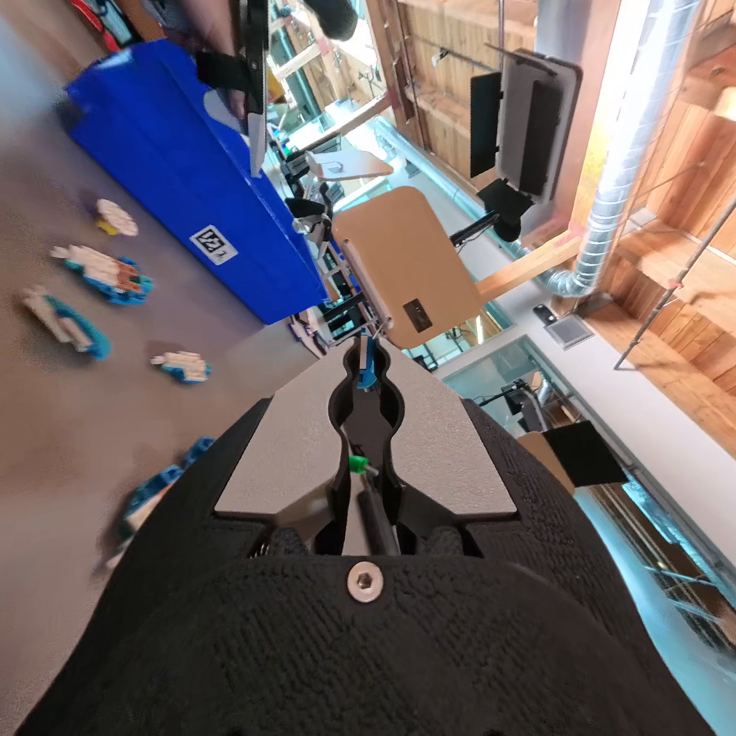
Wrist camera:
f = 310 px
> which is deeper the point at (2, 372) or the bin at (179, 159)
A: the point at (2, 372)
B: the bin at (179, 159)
B
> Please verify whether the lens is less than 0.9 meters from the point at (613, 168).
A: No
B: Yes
A
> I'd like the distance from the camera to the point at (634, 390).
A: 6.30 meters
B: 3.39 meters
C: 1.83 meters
B
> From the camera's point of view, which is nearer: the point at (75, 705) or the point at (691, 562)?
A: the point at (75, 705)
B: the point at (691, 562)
A
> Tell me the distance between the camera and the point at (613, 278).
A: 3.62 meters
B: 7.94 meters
A
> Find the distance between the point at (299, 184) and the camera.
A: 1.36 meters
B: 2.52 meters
B
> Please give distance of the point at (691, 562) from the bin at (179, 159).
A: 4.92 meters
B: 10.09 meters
A
